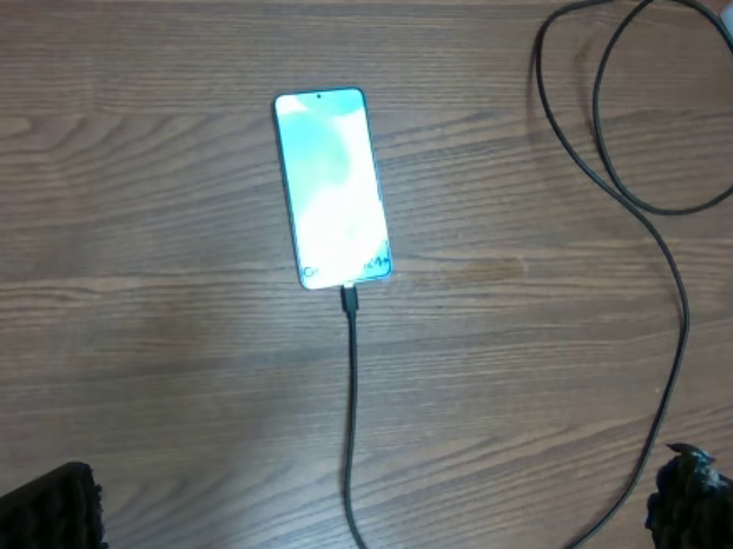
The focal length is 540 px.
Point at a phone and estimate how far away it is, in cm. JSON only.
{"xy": [321, 117], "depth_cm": 43.8}
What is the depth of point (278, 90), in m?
0.440
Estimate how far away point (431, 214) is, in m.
0.464
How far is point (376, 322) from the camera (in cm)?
45.4
